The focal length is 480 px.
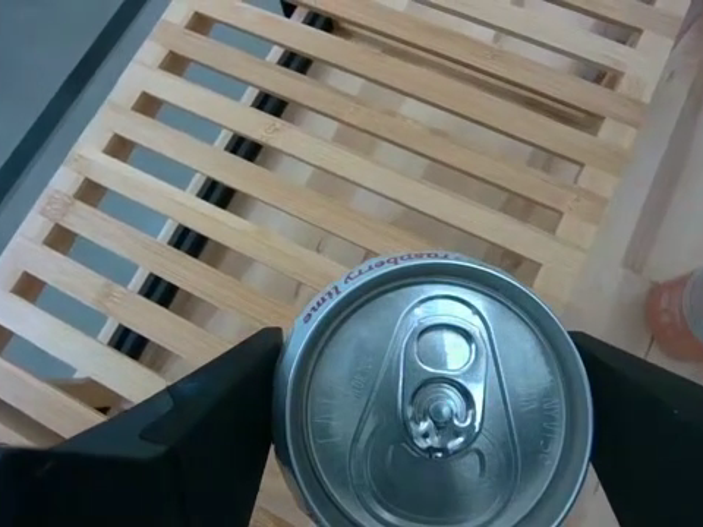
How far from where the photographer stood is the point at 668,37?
226 millimetres

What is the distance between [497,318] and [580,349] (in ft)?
0.067

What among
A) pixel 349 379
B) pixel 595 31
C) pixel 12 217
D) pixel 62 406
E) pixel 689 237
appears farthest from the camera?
pixel 12 217

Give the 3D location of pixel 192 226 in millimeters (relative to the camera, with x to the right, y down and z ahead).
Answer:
(-76, -18, 232)

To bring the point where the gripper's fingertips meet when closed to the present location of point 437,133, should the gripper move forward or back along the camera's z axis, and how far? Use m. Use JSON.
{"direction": "forward", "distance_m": 0.120}

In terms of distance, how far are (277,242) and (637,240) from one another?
0.984 feet

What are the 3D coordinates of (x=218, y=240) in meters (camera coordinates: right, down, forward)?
(-0.062, -0.011, 0.228)

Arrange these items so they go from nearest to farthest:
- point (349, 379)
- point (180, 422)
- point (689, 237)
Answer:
1. point (180, 422)
2. point (349, 379)
3. point (689, 237)

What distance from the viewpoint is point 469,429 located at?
8.2cm

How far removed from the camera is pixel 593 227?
0.683 feet

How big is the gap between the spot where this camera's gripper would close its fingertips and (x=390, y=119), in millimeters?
155

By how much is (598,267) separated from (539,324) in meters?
0.320

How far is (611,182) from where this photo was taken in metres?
0.212

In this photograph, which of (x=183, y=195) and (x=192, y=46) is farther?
(x=192, y=46)

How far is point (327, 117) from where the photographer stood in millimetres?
242

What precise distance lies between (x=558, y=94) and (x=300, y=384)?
0.677 ft

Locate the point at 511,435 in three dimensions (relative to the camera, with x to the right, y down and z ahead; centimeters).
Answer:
(2.9, 3.1, 8.3)

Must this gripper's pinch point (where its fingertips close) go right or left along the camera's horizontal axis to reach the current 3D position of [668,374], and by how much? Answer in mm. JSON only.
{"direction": "right", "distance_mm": 38}

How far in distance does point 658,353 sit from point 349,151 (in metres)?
0.286

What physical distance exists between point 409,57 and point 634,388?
0.218 m

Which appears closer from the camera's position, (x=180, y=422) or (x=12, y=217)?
(x=180, y=422)

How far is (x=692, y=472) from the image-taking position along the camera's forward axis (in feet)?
0.209

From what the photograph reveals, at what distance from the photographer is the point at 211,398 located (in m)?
0.072

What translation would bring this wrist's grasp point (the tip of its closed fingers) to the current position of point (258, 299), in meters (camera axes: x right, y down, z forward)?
(-0.059, -0.004, 0.111)

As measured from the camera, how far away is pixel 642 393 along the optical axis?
73mm

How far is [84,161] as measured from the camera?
249 mm
